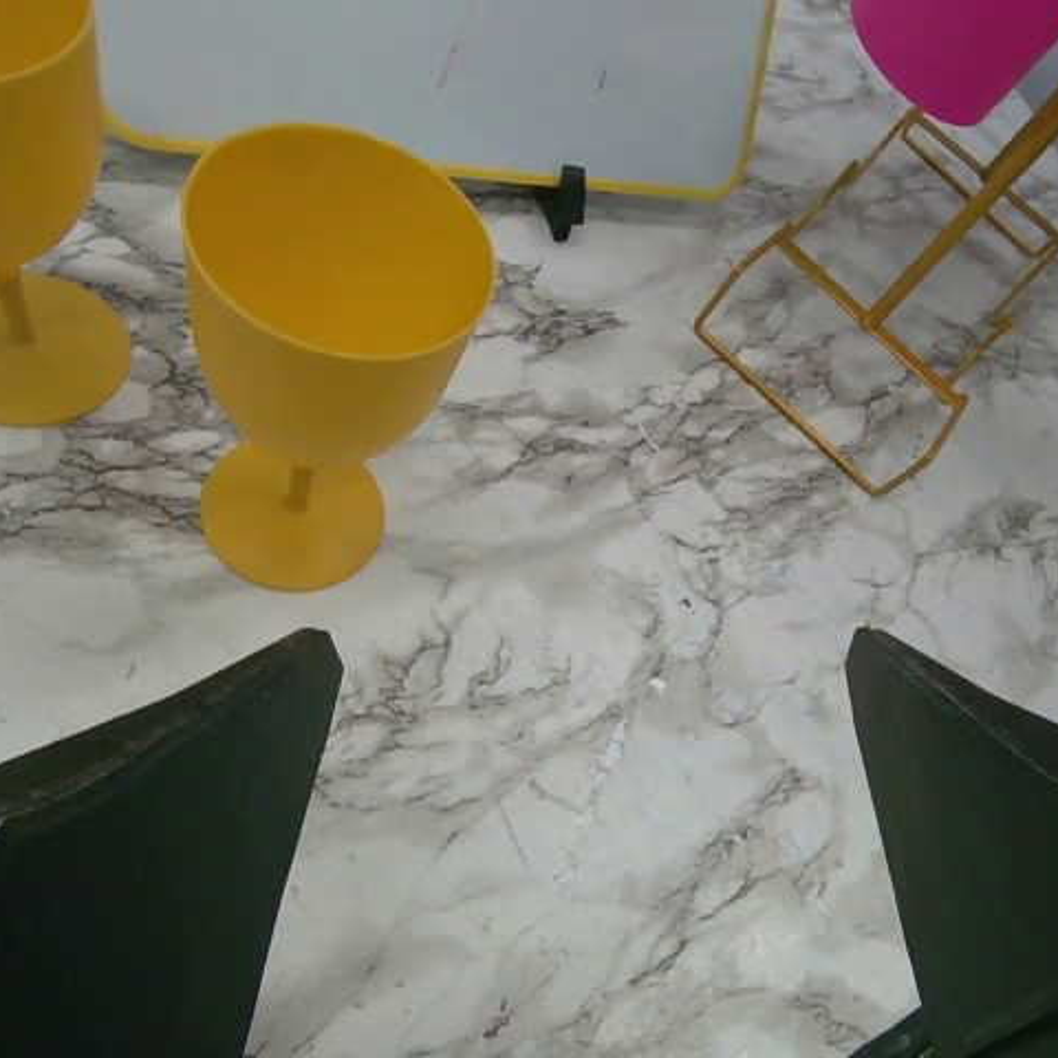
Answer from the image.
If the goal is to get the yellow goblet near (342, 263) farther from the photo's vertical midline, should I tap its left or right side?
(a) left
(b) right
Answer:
b
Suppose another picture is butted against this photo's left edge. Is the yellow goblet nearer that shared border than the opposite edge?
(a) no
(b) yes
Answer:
b
